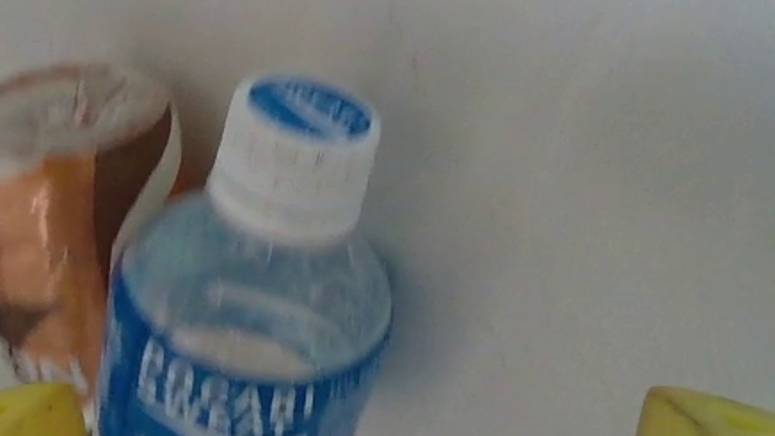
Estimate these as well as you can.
To reach the blue-labelled bottle near column 251, row 340, which way would the orange-brown bottle near column 54, row 207 need to slide across the image, right or left?

right

If the robot picked up the blue-labelled bottle near column 251, row 340, which way would it have to carry it in the image to reach the orange-brown bottle near column 54, row 207, down or up?

up

